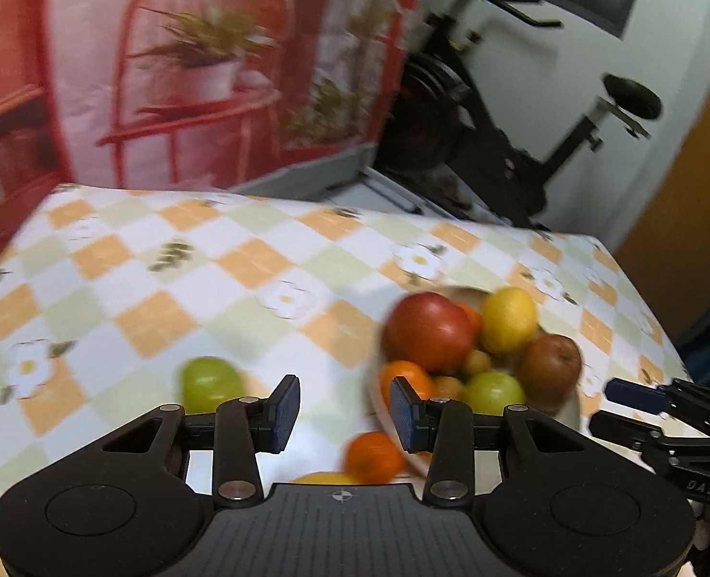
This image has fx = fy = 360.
- In three-dimensional space, how far apart are the plate at (569, 410) and the loose green fruit at (212, 383)? (in mm) Digits only.
= 284
- Is the plate at (569, 410) farther from the camera than the loose green fruit at (212, 383), or is it the other way around?
= plate
- Compared with the point at (143, 234), is the point at (209, 15) farther from the camera? Reply YES or NO.
= YES
